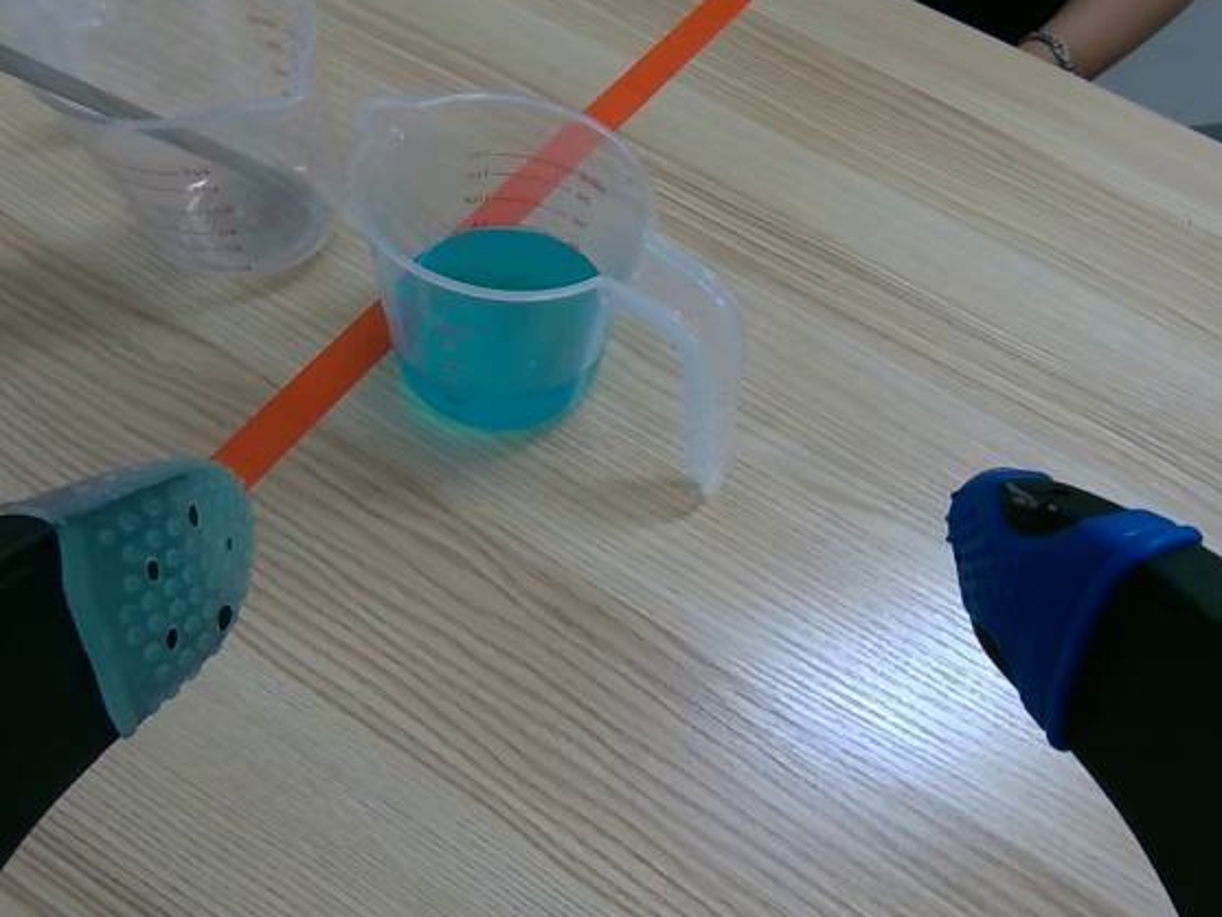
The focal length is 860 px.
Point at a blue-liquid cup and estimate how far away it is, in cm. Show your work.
Position in the image: (503, 209)
Opposite edges: (504, 428), (590, 122)
Span in the image = √((590 − 504)² + (428 − 122)²) = 318 px
True span ≈ 11.1 cm
Distance = focal length × true span ÷ span in the image = 860 × 11.1 ÷ 318 = 30.0 cm
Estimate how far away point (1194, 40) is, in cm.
119.8
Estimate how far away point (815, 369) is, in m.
0.358
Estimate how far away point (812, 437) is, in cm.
34.2
